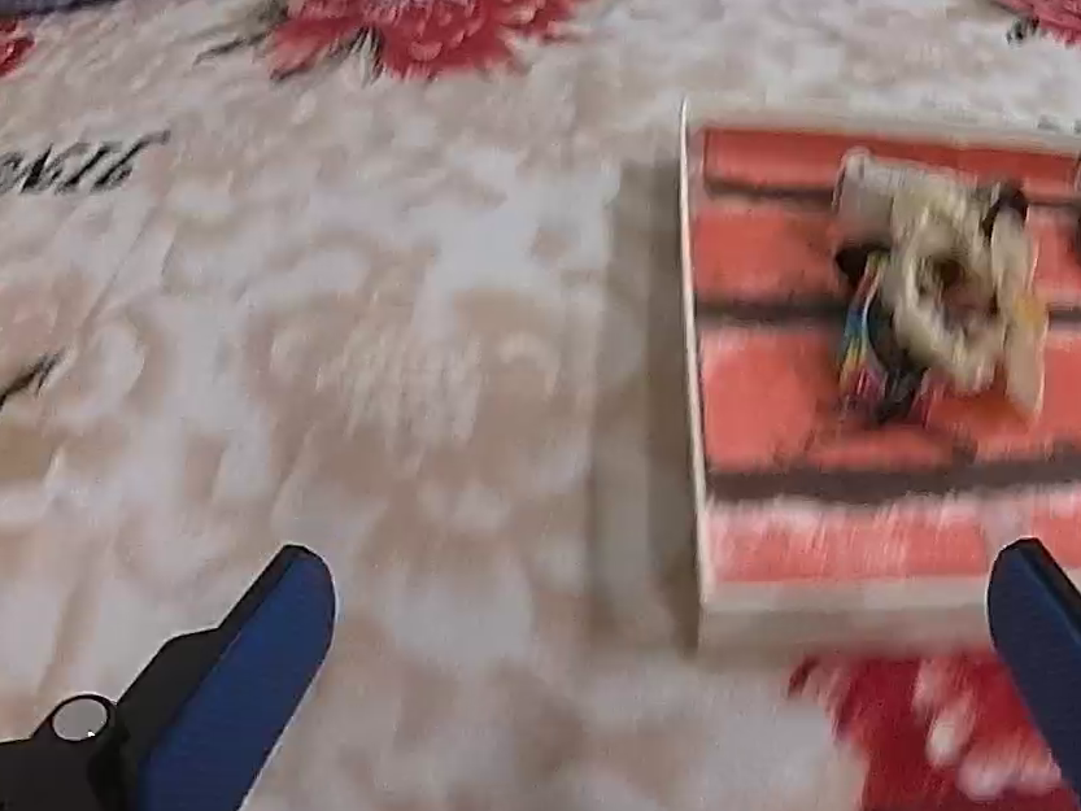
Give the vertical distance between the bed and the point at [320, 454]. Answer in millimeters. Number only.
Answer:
0
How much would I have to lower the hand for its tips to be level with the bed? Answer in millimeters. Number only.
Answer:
82
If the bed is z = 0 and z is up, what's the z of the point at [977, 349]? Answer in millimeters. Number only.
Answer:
29
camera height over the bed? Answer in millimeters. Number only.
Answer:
197
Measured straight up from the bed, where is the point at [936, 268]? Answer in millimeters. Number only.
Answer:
33
